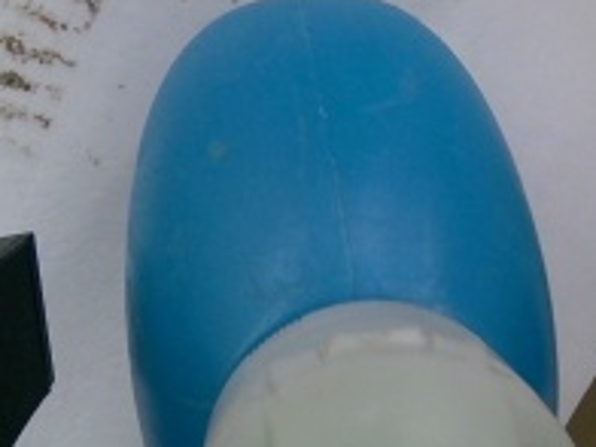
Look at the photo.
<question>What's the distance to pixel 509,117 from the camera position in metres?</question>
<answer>0.236 m from the camera.</answer>
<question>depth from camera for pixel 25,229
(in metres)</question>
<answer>The depth is 0.233 m.</answer>
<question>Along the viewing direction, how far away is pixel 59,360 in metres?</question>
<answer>Roughly 0.241 m from the viewpoint.</answer>
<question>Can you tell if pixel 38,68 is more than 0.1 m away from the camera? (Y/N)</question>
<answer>Y.</answer>
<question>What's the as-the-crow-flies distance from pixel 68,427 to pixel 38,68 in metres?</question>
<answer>Around 0.131 m.</answer>
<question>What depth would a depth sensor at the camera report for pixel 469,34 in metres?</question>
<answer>Roughly 0.231 m.</answer>
